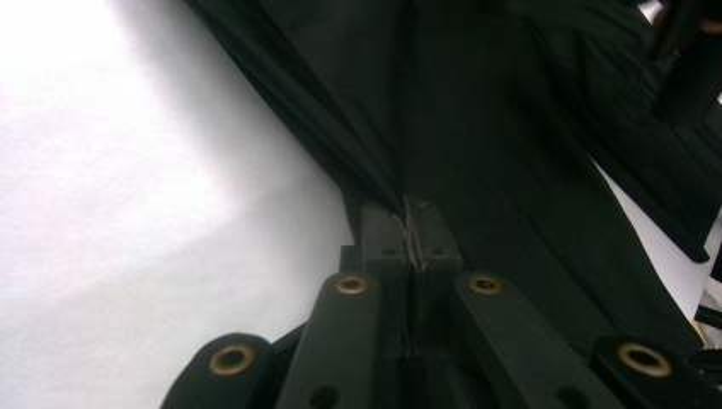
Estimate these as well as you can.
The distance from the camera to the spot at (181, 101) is 0.12 meters.
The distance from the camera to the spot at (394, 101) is 0.16 meters.
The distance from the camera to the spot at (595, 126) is 0.23 meters.
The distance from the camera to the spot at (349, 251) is 0.10 meters.
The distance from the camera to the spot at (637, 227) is 0.21 meters.
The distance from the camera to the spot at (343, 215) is 0.12 meters.
